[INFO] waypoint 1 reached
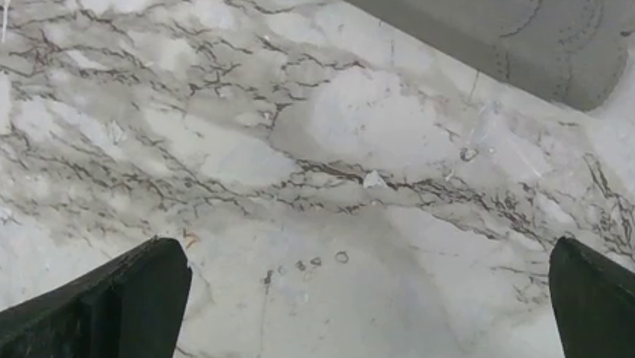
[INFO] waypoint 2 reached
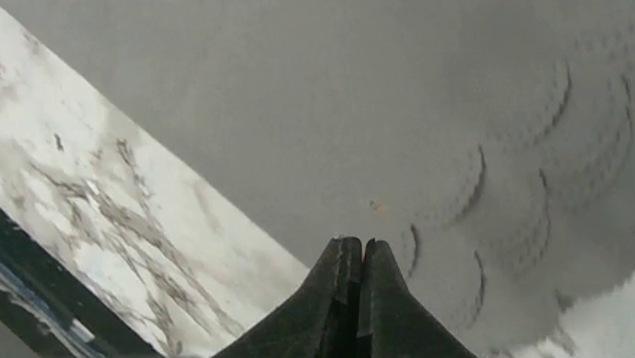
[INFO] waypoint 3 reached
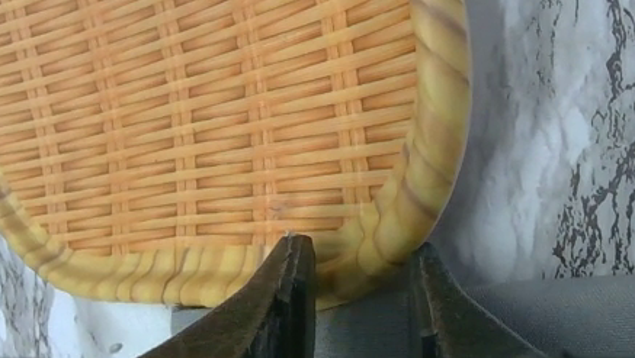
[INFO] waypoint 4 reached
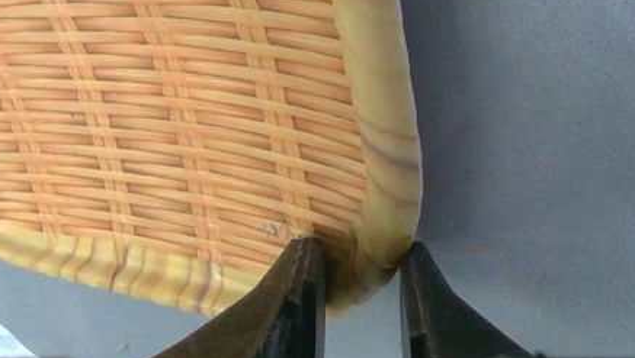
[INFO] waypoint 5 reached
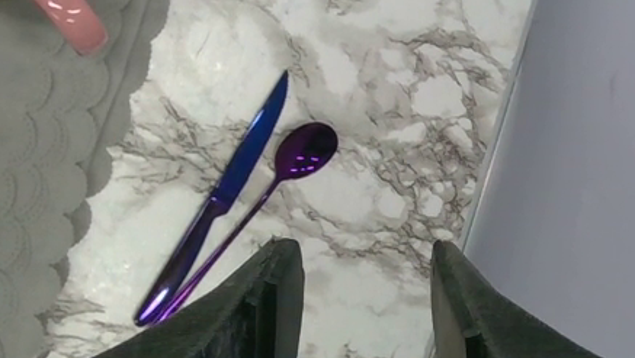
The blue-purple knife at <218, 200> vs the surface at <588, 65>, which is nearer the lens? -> the blue-purple knife at <218, 200>
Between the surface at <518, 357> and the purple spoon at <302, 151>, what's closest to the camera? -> the surface at <518, 357>
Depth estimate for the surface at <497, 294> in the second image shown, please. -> 21.3 centimetres
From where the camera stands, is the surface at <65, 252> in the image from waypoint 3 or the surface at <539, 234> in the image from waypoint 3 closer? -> the surface at <539, 234> in the image from waypoint 3
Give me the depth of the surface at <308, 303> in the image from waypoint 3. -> 12.3 centimetres
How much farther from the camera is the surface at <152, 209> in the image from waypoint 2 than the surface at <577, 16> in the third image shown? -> 17.4 centimetres
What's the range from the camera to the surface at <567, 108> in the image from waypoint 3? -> 13.0 centimetres
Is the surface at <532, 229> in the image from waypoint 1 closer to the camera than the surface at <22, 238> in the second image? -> yes
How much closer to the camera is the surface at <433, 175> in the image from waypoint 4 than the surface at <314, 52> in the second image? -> 5.8 centimetres
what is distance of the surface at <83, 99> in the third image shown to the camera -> 20.8 centimetres
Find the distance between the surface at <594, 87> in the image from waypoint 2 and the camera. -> 16.0 centimetres
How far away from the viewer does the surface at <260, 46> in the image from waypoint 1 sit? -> 29.0 centimetres
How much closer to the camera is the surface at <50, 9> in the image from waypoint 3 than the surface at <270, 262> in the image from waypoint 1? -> 8.0 centimetres
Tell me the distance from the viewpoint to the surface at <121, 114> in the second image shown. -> 28.0 centimetres
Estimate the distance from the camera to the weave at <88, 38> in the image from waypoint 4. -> 15.9 centimetres
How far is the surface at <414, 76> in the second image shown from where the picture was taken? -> 18.8 centimetres
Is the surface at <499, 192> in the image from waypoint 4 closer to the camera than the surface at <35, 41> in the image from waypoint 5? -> yes
